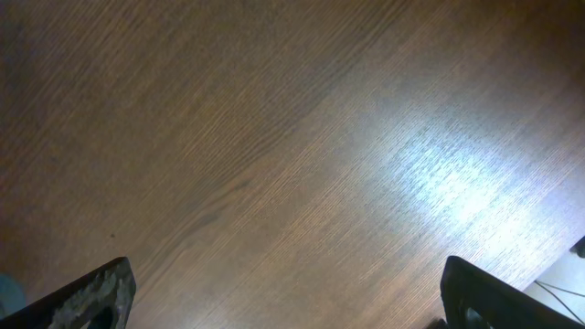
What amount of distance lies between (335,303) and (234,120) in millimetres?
252

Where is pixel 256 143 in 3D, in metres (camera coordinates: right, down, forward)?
(-0.034, -0.021, 0.305)

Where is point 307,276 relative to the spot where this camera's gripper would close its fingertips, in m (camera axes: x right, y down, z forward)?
(0.021, 0.098, 0.255)

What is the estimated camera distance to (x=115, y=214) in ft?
1.00

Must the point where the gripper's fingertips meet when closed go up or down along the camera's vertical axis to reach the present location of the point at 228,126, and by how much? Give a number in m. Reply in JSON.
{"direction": "up", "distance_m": 0.072}

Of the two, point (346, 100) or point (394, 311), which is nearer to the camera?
point (346, 100)

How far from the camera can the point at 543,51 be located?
318 millimetres

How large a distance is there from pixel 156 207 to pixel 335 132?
0.668ft

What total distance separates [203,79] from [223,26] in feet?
0.17

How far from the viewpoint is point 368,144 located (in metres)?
0.32

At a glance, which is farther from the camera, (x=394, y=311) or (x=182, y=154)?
(x=394, y=311)

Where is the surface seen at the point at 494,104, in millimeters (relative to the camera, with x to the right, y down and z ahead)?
(226, -65, 326)

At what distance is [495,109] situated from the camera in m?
0.33

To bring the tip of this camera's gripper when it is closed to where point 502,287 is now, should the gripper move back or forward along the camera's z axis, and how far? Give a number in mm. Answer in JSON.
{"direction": "back", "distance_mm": 23}

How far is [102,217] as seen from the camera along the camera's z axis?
305mm

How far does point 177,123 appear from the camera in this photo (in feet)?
0.96

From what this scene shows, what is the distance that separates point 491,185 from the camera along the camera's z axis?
349 mm

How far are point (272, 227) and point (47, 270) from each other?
9.53 inches

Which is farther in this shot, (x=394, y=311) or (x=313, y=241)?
(x=394, y=311)

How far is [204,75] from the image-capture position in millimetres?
284

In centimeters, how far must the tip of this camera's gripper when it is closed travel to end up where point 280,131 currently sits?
22.2

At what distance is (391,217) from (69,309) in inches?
12.84

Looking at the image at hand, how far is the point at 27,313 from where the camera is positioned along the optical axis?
61 mm

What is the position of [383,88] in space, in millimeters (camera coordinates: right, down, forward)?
(97, -78, 307)

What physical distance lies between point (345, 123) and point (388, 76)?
6.5 cm
